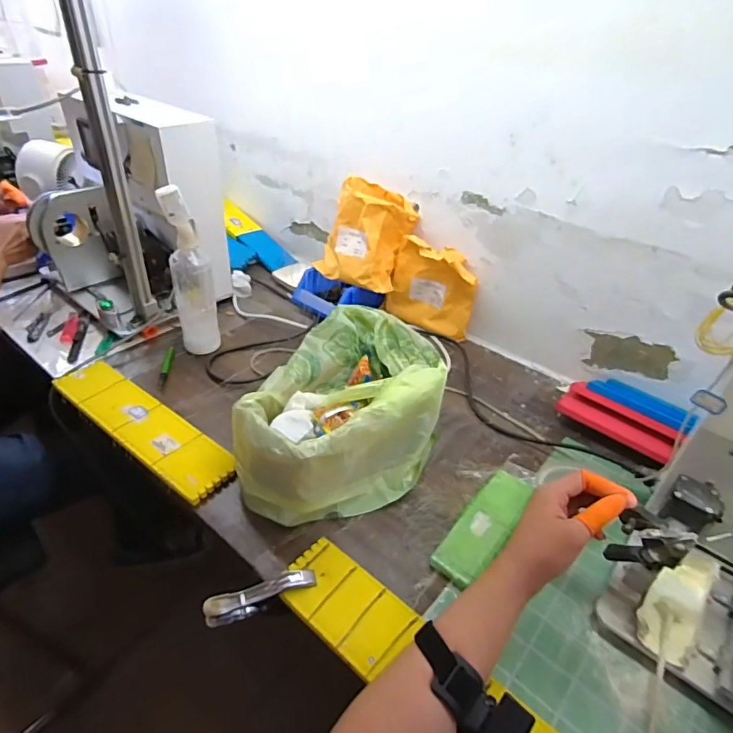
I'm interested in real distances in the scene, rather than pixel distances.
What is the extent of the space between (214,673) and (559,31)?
1.304 m

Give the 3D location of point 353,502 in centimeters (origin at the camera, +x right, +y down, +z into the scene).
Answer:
(-1.7, 17.5, 62.6)

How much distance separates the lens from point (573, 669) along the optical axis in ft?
1.571

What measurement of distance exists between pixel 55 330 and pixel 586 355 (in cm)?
94.3

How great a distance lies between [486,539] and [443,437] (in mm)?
189

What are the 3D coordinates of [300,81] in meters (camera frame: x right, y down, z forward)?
(-0.133, -0.578, 0.982)

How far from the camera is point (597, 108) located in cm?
65.9

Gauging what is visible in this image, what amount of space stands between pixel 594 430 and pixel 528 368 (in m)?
0.194

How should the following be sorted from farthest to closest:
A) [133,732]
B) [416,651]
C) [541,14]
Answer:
[133,732] → [541,14] → [416,651]

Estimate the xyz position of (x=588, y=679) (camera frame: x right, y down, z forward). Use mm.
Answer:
(216, 305, 472)

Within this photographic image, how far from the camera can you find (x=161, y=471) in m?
0.630

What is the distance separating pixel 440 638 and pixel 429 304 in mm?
632

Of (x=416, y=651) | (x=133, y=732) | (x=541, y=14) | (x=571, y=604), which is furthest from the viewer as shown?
(x=133, y=732)

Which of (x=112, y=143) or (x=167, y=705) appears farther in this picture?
(x=167, y=705)

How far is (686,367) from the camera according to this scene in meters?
0.723

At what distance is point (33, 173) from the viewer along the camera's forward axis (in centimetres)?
108.9

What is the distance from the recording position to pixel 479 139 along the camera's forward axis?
2.568 feet

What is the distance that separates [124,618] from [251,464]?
693 millimetres

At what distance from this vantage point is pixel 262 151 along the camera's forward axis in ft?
3.721

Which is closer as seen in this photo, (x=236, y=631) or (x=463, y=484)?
(x=463, y=484)

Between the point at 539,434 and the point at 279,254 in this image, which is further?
the point at 279,254

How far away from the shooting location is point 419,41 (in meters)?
0.781
